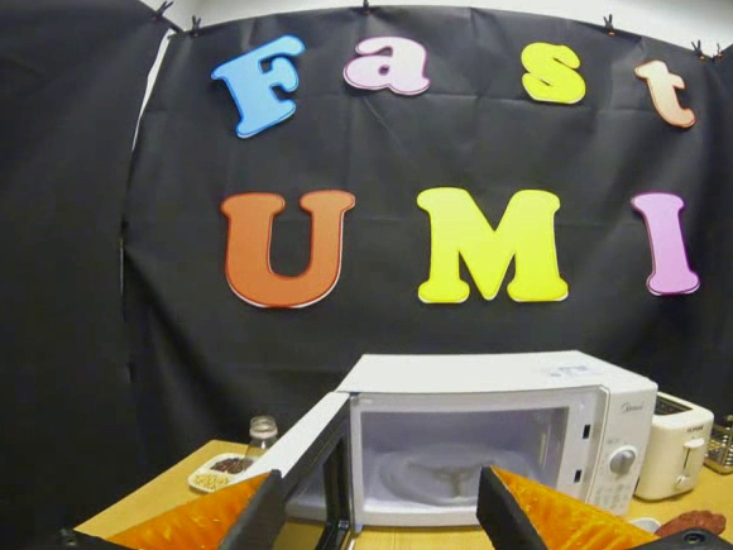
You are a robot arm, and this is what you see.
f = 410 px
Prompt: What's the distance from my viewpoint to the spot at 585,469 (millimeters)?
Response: The spot at 585,469 has a depth from the camera of 386 mm.

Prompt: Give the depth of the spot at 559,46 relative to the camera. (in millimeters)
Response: The distance between the lens and the spot at 559,46 is 867 mm.

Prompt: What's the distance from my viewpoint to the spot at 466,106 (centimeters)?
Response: In camera coordinates, the spot at 466,106 has a depth of 86.4 cm.

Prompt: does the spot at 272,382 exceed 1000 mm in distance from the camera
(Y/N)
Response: N

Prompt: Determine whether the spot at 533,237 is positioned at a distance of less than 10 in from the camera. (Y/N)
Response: N

